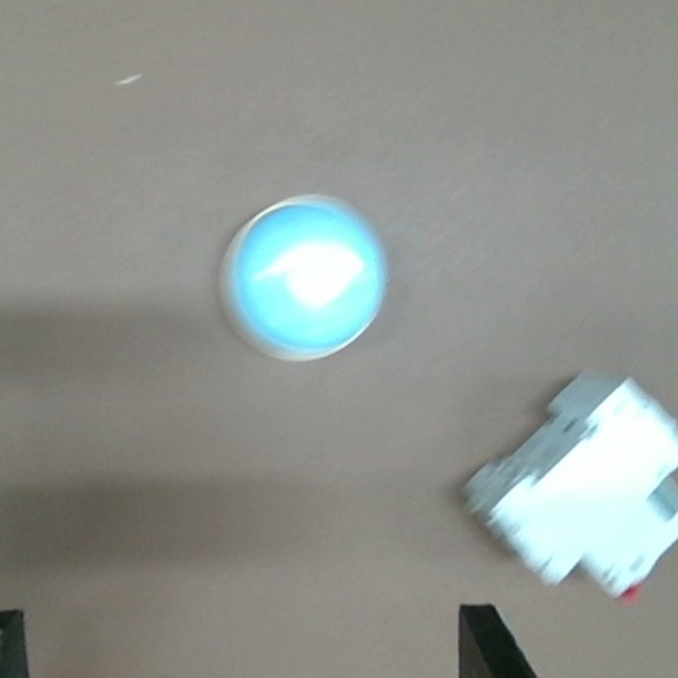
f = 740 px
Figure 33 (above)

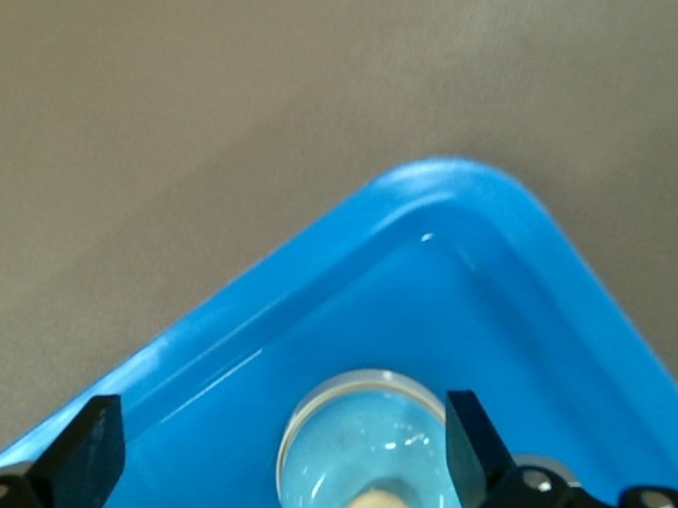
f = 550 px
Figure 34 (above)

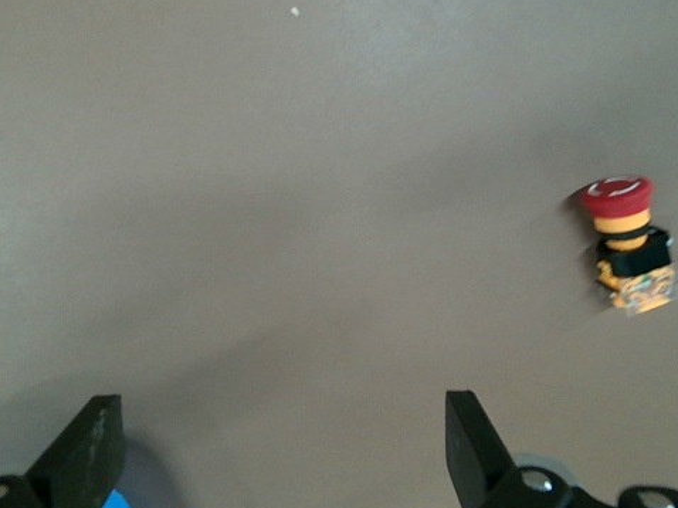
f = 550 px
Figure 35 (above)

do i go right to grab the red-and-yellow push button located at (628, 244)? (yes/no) yes
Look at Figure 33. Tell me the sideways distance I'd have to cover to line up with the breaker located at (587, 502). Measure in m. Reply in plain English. The horizontal offset in the image from the tool tip to the breaker located at (587, 502) is 0.129 meters right.
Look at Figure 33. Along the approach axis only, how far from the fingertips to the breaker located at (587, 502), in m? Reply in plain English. The approach depth from the fingertips to the breaker located at (587, 502) is about 0.124 meters.
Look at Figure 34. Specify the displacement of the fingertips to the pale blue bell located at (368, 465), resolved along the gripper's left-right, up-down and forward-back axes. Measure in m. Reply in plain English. To touch the pale blue bell located at (368, 465), the robot must shift its gripper 0.024 meters right, 0.015 meters down and 0.008 meters back.
